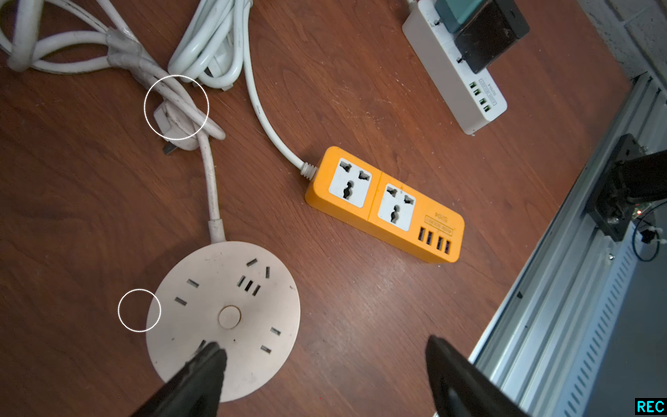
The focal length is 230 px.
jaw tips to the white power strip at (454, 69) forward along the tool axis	25.1 centimeters
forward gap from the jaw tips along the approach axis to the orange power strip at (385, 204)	13.0 centimeters
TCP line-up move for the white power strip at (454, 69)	14.6 centimeters to the right and 10.6 centimeters up
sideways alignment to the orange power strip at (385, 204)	5.1 centimeters to the right
